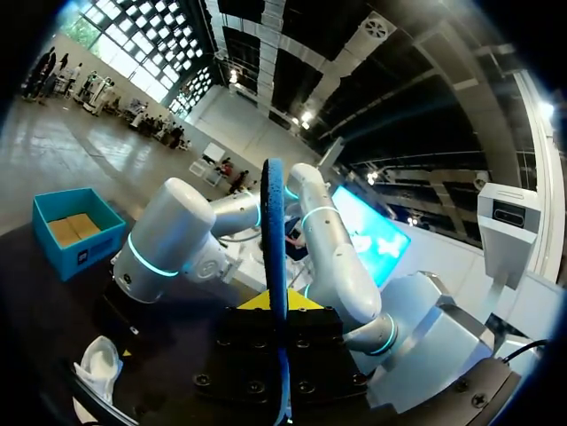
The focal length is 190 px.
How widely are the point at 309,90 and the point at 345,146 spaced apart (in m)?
2.92

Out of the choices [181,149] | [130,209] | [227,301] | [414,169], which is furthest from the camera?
[181,149]

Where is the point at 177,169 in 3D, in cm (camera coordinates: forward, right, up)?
(556.7, -358.3, 165.6)

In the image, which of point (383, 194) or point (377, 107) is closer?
point (377, 107)

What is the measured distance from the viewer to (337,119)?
6446 millimetres

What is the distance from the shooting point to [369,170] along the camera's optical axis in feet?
25.08

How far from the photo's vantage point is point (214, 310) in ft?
2.45

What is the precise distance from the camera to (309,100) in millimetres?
6323

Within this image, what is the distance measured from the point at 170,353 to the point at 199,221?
20.26 inches

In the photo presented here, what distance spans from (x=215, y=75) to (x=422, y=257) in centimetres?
1105.5

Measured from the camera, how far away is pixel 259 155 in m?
8.61

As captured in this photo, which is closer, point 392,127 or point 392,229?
point 392,229

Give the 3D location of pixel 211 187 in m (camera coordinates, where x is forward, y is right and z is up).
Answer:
(6.449, -2.586, 1.083)

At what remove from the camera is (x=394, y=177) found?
668.6 centimetres

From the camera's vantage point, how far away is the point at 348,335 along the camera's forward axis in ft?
1.02

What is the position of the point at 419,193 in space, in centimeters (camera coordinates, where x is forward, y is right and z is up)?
(618.1, 566.0, 96.9)

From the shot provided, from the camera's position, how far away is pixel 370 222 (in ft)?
5.87

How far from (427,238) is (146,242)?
3279 mm

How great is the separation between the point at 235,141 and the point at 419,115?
790.2cm

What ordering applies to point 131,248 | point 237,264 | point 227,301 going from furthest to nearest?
point 237,264, point 227,301, point 131,248

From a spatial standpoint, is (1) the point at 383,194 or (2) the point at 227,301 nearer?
(2) the point at 227,301

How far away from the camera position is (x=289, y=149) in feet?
28.14

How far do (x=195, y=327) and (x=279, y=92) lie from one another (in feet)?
28.42
